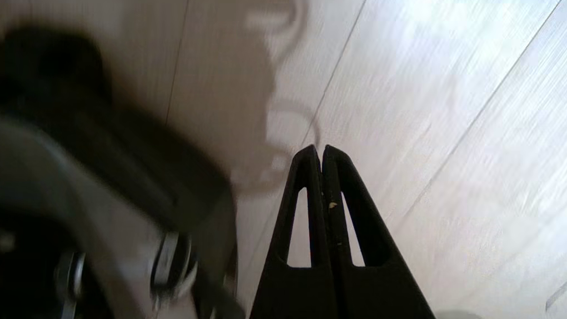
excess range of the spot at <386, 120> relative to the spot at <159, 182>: 0.15 metres.
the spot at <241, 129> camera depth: 0.54 metres.
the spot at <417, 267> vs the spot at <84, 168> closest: The spot at <84, 168>.
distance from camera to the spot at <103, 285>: 0.35 metres.
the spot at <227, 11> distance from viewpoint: 0.46 metres.
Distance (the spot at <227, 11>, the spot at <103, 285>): 0.34 metres.
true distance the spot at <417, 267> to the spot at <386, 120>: 0.30 metres.
